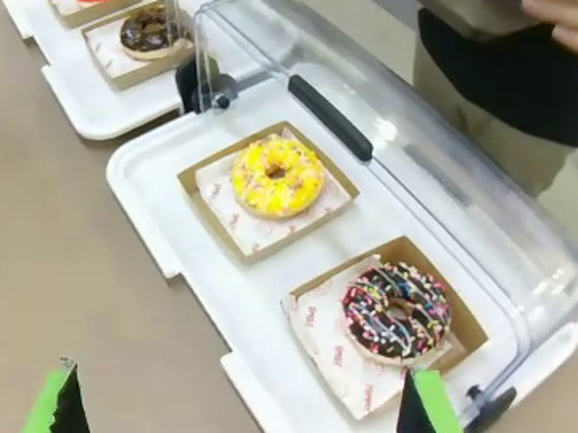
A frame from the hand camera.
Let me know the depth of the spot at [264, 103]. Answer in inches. 27.0 inches.
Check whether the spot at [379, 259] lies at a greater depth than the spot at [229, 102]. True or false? False.
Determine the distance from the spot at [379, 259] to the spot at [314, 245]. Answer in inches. 2.8 inches.
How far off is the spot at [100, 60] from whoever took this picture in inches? 29.2 inches.
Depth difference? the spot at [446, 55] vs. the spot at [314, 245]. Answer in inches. 12.4 inches.
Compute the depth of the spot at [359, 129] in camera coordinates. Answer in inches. 16.6 inches.
